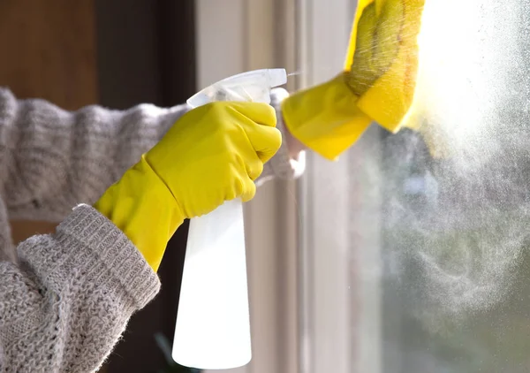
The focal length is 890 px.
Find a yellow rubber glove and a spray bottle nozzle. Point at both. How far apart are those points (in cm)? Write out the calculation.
Yellow rubber glove: at (192, 172), depth ≈ 79.8 cm
Spray bottle nozzle: at (242, 87), depth ≈ 81.5 cm
Gap across the image ≈ 9.0 cm
Depth gap = 81.5 - 79.8 = 1.7 cm
Straight-line distance = √(gap across the image² + depth gap²) = √(9.0² + 1.7²) = 9.2 cm
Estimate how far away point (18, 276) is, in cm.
75.1
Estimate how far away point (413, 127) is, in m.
0.792
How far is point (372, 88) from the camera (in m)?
0.819
